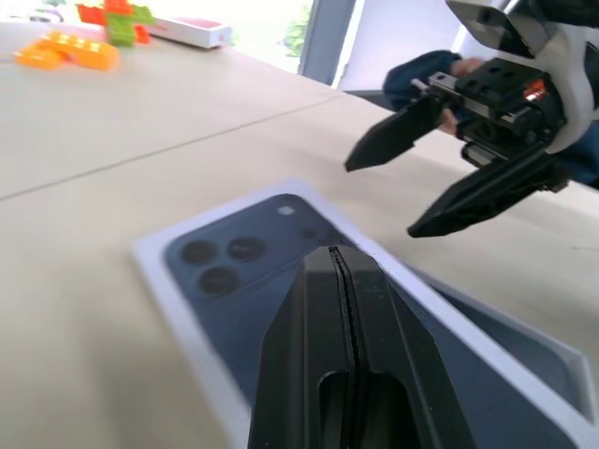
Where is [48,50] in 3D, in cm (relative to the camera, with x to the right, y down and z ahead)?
(-27.0, -19.1, 38.7)

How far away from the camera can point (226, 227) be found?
0.197 metres

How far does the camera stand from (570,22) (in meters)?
0.160

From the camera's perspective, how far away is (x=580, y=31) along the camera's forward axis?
171mm

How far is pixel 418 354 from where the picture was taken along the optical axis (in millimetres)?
62

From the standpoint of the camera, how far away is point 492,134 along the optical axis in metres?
0.205

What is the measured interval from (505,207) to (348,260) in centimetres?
14.3

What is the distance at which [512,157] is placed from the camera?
19.0cm

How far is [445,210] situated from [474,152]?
0.230ft

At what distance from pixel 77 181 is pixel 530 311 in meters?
0.294

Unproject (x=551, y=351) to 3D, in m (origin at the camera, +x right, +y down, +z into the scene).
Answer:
(0.129, 0.063, 0.187)

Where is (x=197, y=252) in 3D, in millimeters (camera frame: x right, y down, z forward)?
(-50, 12, 180)

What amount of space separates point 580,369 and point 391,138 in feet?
0.542

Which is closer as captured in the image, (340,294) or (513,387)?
(340,294)

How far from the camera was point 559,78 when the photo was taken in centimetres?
18.0

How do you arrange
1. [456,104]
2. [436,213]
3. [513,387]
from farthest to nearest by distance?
[456,104]
[436,213]
[513,387]

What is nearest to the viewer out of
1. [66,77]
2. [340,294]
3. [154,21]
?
[340,294]

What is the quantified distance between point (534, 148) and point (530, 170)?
14mm

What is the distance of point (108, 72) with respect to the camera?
403mm

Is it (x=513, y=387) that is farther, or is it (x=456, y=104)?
(x=456, y=104)

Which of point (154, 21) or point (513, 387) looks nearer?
point (513, 387)

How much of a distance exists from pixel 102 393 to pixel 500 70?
0.799 ft

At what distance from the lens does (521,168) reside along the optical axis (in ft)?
0.590
